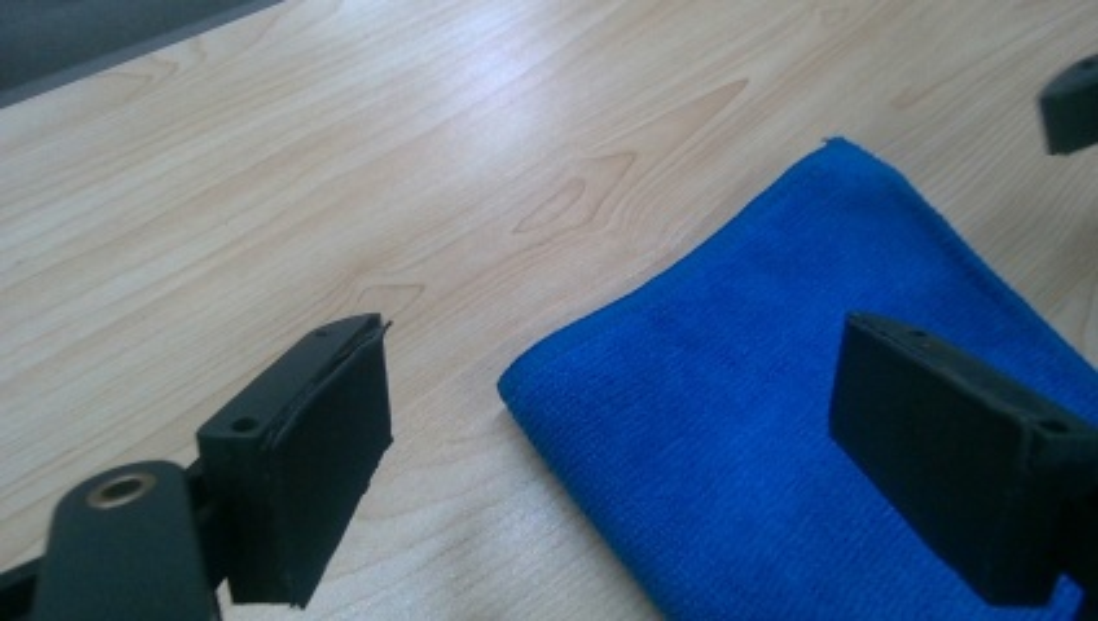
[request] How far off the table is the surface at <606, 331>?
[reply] 1.5 cm
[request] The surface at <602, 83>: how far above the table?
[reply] 0.0 cm
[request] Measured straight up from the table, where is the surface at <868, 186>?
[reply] 2.1 cm
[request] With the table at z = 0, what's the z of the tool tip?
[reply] 5.6 cm
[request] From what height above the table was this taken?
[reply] 15.7 cm
